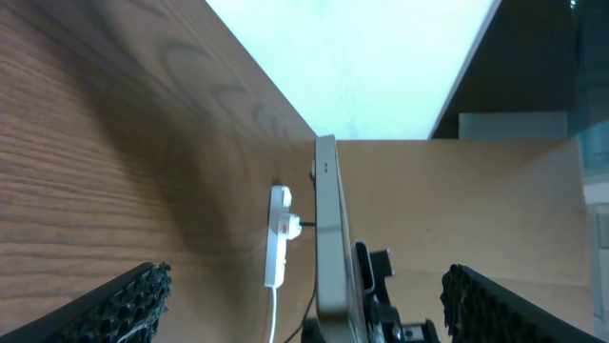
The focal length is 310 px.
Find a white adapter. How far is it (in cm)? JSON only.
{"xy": [284, 222], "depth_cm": 61.4}
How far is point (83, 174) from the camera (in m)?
0.246
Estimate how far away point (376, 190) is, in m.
1.006
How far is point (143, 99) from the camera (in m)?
0.303
